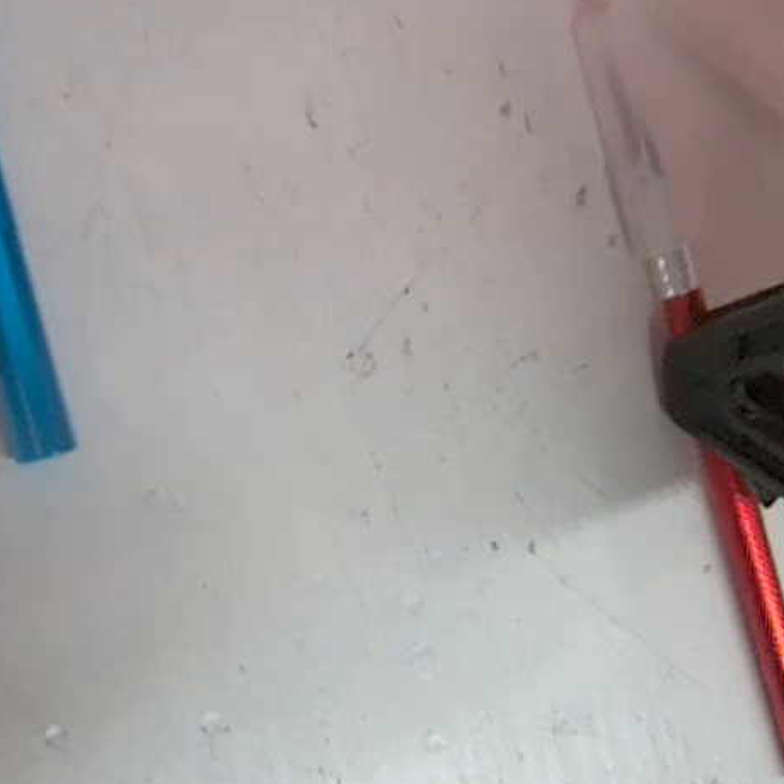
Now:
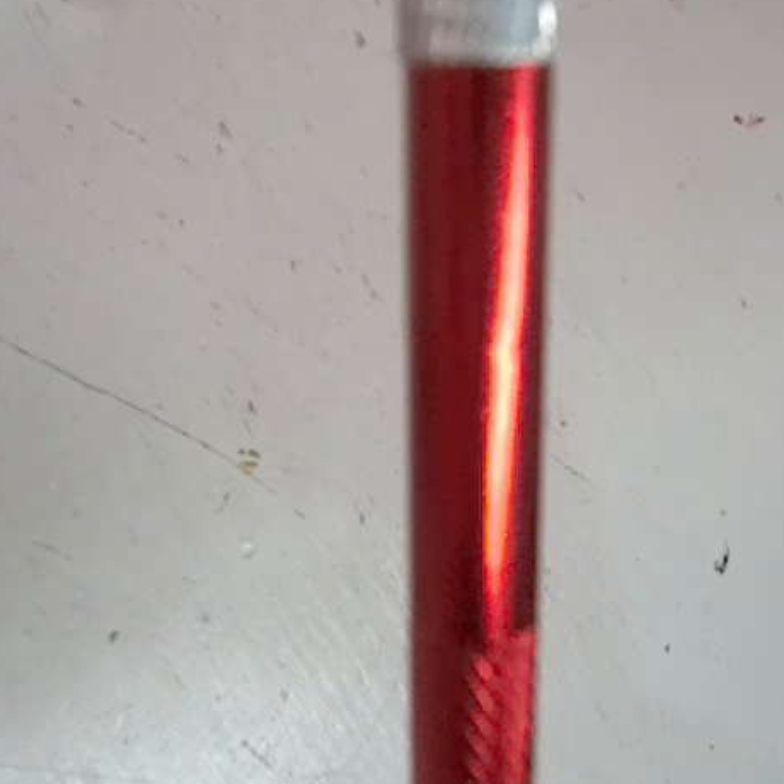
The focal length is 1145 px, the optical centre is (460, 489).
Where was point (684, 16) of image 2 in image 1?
out of view
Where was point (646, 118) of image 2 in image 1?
out of view
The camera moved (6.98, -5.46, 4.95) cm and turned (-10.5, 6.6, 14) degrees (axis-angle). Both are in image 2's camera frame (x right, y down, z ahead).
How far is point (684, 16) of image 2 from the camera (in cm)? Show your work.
In image 1: out of view, so can't triangulate
Depth ≈ 26.0 cm
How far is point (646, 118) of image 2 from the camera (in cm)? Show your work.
In image 1: out of view, so can't triangulate
Depth ≈ 25.0 cm
